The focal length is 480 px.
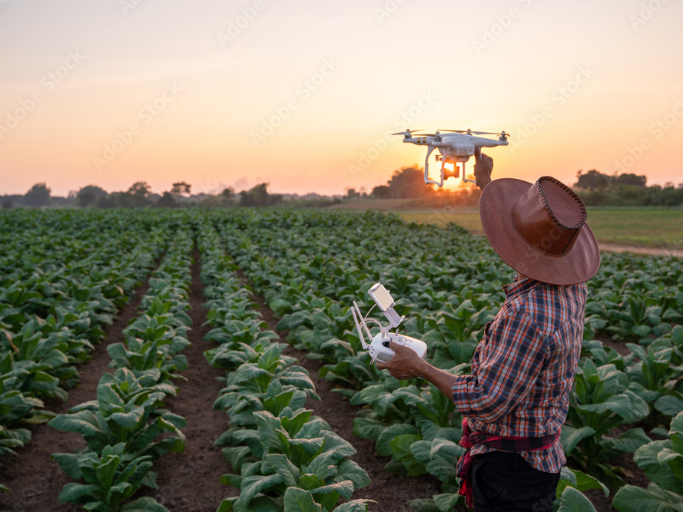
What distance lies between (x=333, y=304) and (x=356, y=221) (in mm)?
23030

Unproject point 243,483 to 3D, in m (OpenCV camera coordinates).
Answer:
(-0.59, 1.37, 2.88)

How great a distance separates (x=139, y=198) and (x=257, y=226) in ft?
197

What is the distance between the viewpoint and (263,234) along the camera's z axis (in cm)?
2066

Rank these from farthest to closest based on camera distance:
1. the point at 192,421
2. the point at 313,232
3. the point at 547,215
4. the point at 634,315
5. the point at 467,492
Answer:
the point at 313,232 → the point at 634,315 → the point at 192,421 → the point at 467,492 → the point at 547,215

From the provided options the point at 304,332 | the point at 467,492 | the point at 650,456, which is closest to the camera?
the point at 467,492

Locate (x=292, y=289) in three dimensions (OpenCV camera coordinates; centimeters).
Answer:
(-87, 59, 847)

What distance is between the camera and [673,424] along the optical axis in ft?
10.7

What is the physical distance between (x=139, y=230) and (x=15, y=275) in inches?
583

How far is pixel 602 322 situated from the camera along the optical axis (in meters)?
7.55

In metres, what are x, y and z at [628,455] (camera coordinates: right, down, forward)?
(2.56, 1.78, 4.28)

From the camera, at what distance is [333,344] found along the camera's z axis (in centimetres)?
524

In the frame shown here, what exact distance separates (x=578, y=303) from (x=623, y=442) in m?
2.64

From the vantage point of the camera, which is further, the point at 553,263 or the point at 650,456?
the point at 650,456

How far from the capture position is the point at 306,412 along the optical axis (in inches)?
131

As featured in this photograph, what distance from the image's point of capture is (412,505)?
325cm

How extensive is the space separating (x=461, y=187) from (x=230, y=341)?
14.3ft

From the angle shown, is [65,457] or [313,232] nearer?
[65,457]

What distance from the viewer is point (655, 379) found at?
4810mm

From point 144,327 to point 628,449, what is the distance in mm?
5204

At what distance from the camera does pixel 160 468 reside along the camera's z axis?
3.98 m

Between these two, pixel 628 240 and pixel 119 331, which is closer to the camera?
pixel 119 331

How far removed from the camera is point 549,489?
1973 mm
